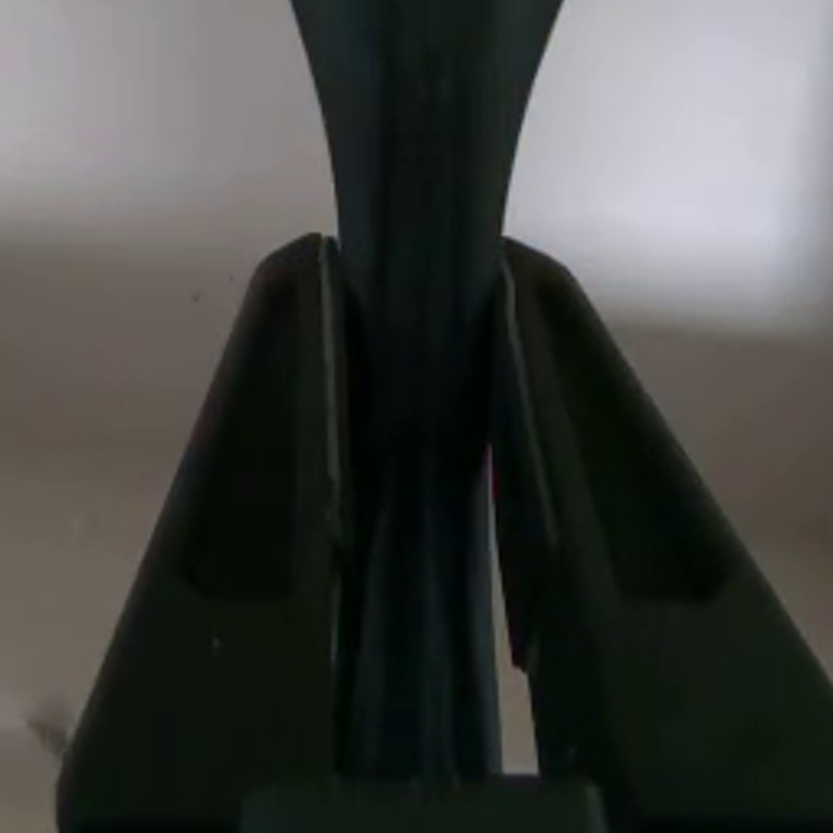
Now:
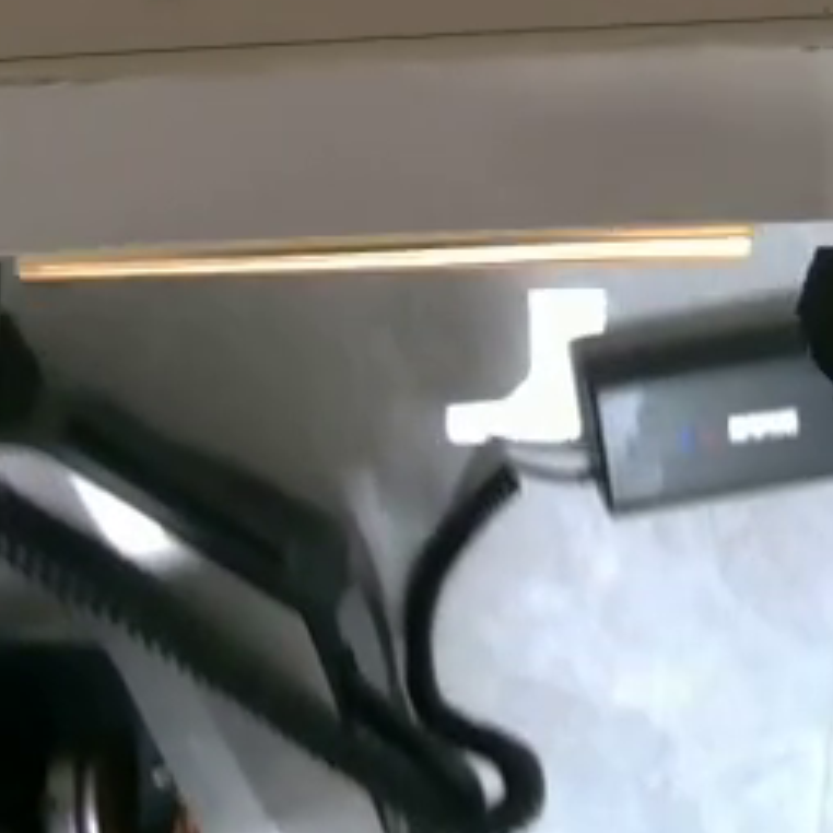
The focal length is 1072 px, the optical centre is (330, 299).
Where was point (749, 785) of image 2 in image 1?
out of view
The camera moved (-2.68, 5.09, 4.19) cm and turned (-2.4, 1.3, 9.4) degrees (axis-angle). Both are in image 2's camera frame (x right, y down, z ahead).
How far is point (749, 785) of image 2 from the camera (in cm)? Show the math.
Match in image 1: out of view, so can't triangulate
Depth by eye: about 79.2 cm
